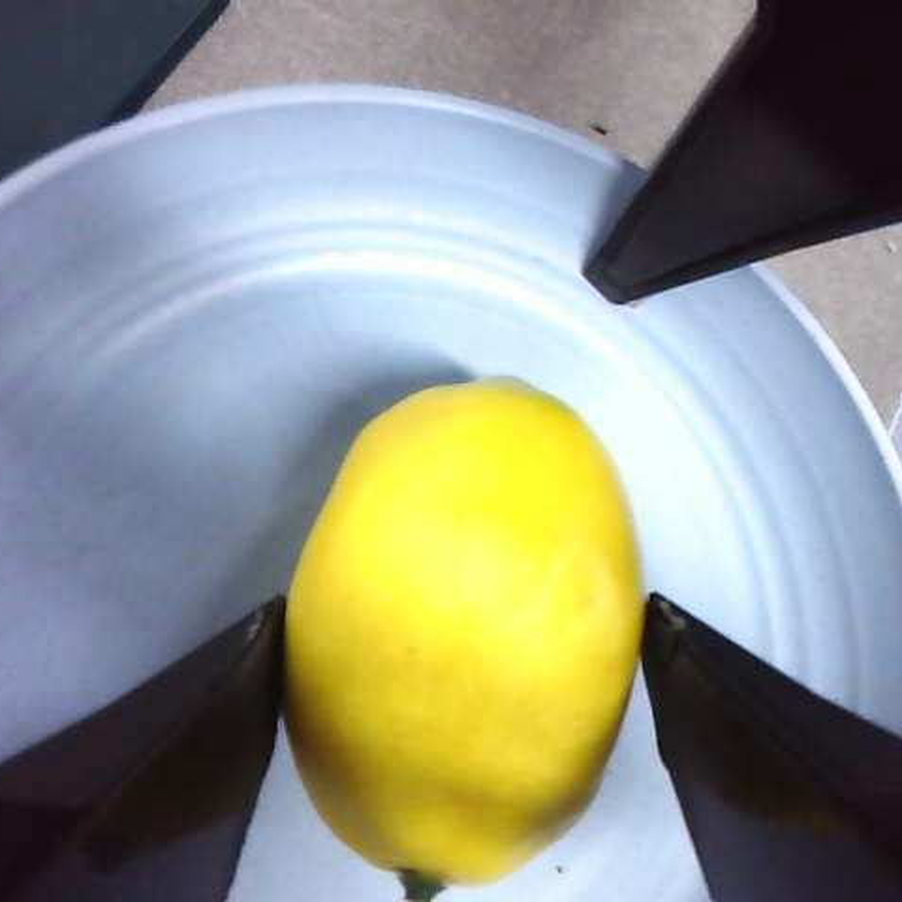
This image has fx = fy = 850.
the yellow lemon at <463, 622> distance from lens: 10cm
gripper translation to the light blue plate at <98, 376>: left 8cm, up 2cm and forward 6cm
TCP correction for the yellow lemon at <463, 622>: left 0cm and up 2cm
